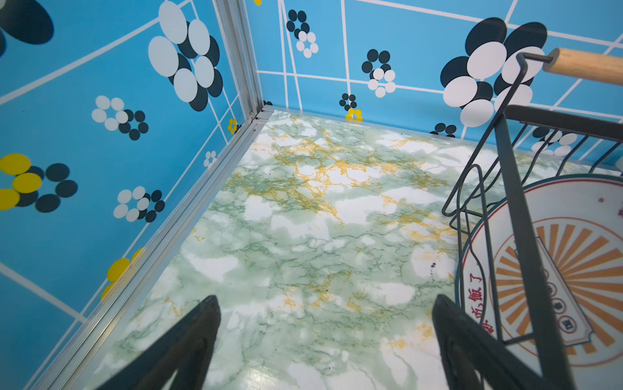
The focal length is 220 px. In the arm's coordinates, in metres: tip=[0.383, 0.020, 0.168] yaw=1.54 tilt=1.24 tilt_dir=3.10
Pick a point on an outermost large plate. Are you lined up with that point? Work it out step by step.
Outermost large plate: at (573, 269)
Going straight down, the gripper lands at: (317, 362)
Error right in the picture: about 0.219 m
Error up in the picture: about 0.049 m
Picture right, in the arm's axes = (cos(yaw), sin(yaw)) = (cos(1.54), sin(1.54)) = (0.031, 1.000)
Picture up, in the arm's axes = (-sin(yaw), cos(yaw)) = (-1.000, 0.031)
Move = error right * picture right + error up * picture up = 0.219 * (0.031, 1.000) + 0.049 * (-1.000, 0.031) = (-0.042, 0.221) m
Target = tip + move = (0.383, 0.020) + (-0.042, 0.221) = (0.341, 0.241) m
Length of the move = sqrt((-0.042)^2 + 0.221^2) = 0.225 m
Lined up (within 0.02 m)? 0.225 >= 0.02, so no
